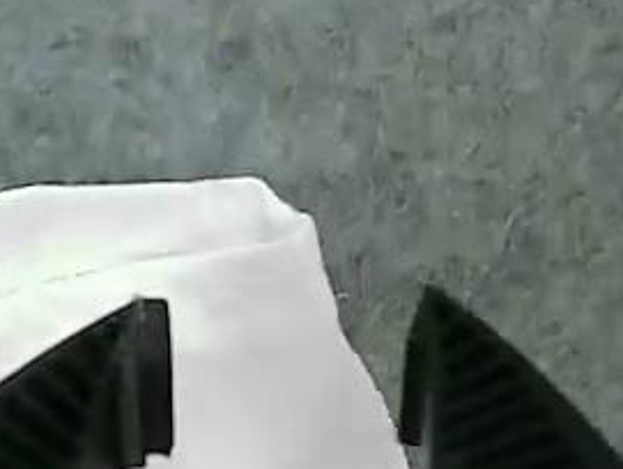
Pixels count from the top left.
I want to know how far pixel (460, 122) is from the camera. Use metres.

It's roughly 0.184 metres from the lens.

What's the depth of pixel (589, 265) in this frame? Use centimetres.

19.6 centimetres.

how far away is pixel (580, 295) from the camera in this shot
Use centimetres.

I'd estimate 19.6 centimetres.

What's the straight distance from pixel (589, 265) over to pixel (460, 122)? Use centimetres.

About 3.7 centimetres.

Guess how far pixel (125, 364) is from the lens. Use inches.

It's roughly 4.6 inches from the lens.

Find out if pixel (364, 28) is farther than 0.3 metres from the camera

no

